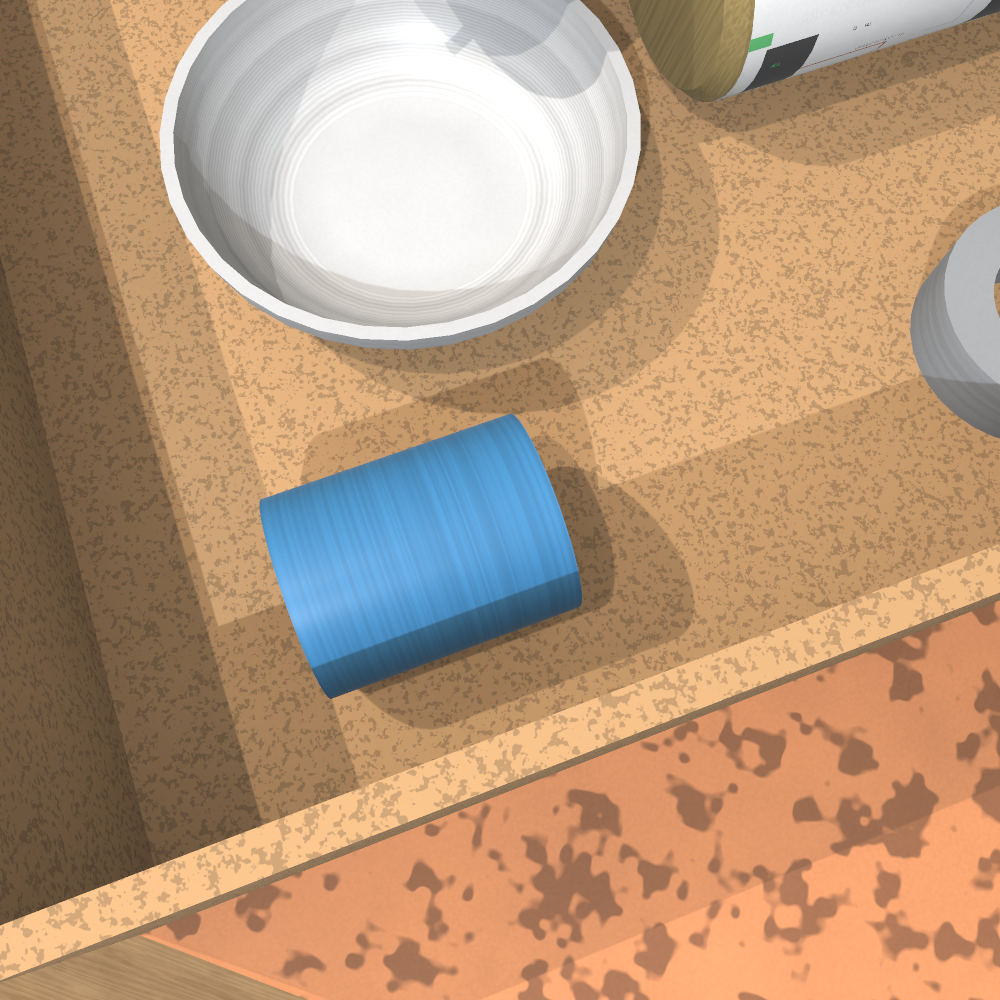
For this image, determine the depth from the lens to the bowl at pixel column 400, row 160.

248mm

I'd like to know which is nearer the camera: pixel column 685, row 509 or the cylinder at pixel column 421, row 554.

the cylinder at pixel column 421, row 554

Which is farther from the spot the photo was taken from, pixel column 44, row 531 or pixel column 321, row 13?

pixel column 321, row 13

